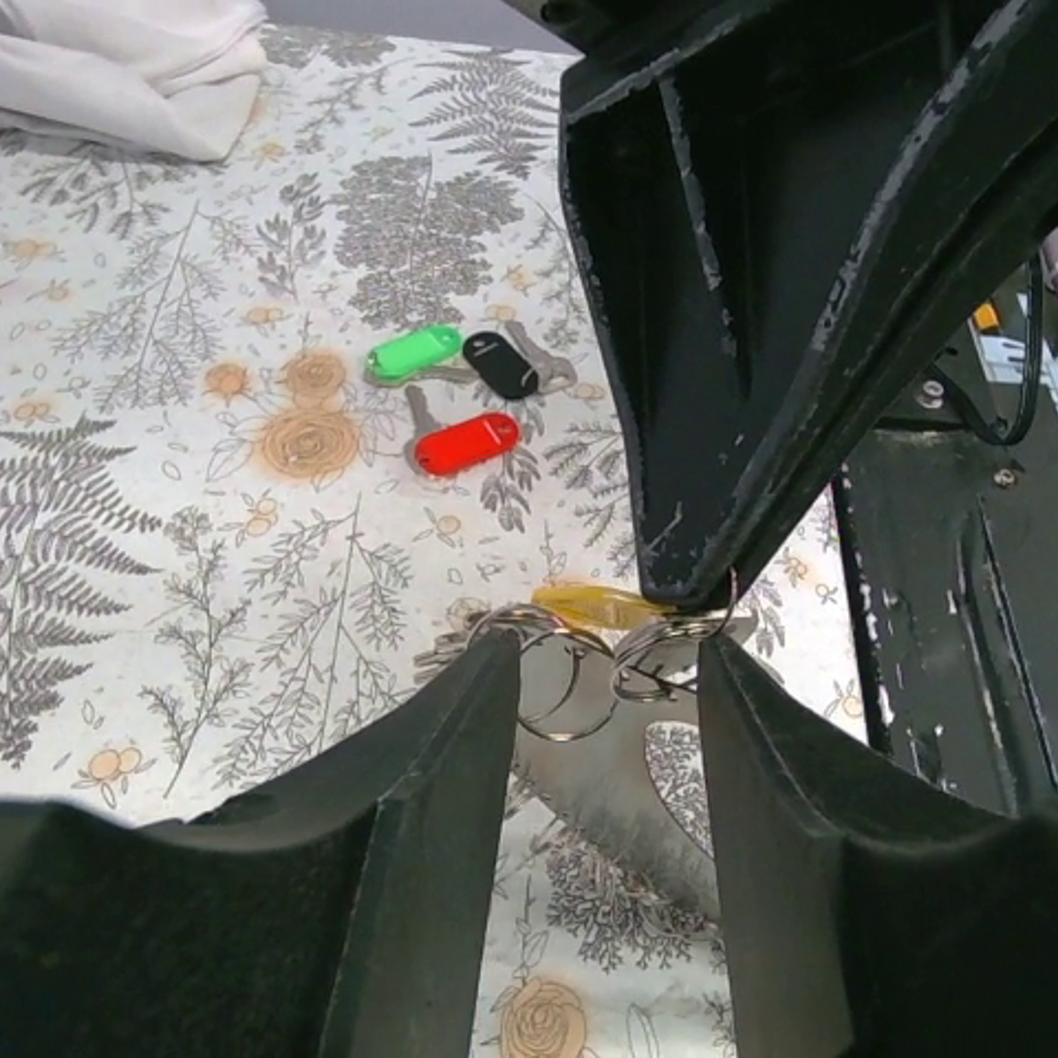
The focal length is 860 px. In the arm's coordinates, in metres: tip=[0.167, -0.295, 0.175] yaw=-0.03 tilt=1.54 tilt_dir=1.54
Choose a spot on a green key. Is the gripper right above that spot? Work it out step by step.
Green key: at (391, 362)
Where the gripper would land: (597, 688)
Error right in the picture ≈ -0.093 m
Error up in the picture ≈ 0.233 m
Picture right, in the arm's axes = (cos(yaw), sin(yaw)) = (cos(-0.03), sin(-0.03)) = (1.000, -0.030)
Picture up, in the arm's axes = (-sin(yaw), cos(yaw)) = (0.030, 1.000)
Move = error right * picture right + error up * picture up = -0.093 * (1.000, -0.030) + 0.233 * (0.030, 1.000) = (-0.086, 0.236) m
New position = tip + move = (0.167, -0.295) + (-0.086, 0.236) = (0.081, -0.059) m
Length of the move = sqrt((-0.086)^2 + 0.236^2) = 0.251 m
Lined up (within 0.02 m)? 0.251 >= 0.02, so no
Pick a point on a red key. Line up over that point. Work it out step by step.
Red key: at (450, 450)
Where the gripper would land: (597, 688)
Error right in the picture ≈ -0.059 m
Error up in the picture ≈ 0.182 m
Picture right, in the arm's axes = (cos(yaw), sin(yaw)) = (cos(-0.03), sin(-0.03)) = (1.000, -0.030)
Picture up, in the arm's axes = (-sin(yaw), cos(yaw)) = (0.030, 1.000)
Move = error right * picture right + error up * picture up = -0.059 * (1.000, -0.030) + 0.182 * (0.030, 1.000) = (-0.054, 0.184) m
New position = tip + move = (0.167, -0.295) + (-0.054, 0.184) = (0.113, -0.111) m
Length of the move = sqrt((-0.054)^2 + 0.184^2) = 0.192 m
Lined up to begin with (within 0.02 m)? 0.192 >= 0.02, so no
